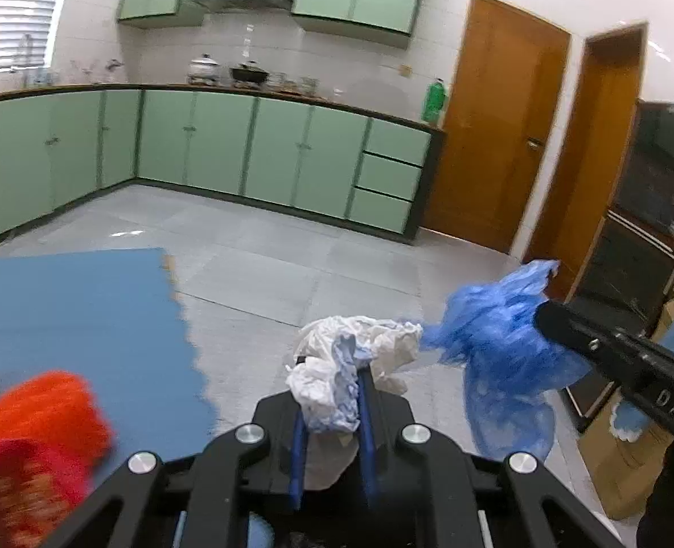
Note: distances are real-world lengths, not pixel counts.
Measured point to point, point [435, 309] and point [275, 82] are 1.8 m apart.
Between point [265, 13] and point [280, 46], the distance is 0.3 m.
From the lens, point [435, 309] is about 1.6 m away.
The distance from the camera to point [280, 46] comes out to 2.3 m.
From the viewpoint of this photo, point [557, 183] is 2.3 m away.
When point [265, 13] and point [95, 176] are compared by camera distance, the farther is point [265, 13].
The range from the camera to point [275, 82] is 2.1 m.
